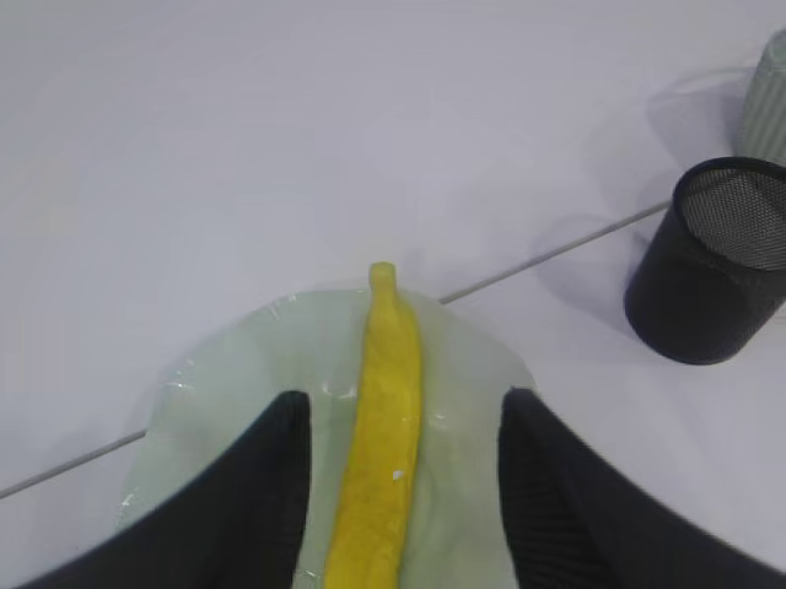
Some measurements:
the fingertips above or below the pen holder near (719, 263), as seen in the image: below
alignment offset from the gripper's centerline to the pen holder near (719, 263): 6.3 inches to the right; 1.3 inches down
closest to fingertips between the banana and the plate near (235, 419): the banana
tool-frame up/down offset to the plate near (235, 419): 5.1 inches down
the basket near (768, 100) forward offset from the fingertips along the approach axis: 12.8 inches
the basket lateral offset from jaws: 9.7 inches to the right
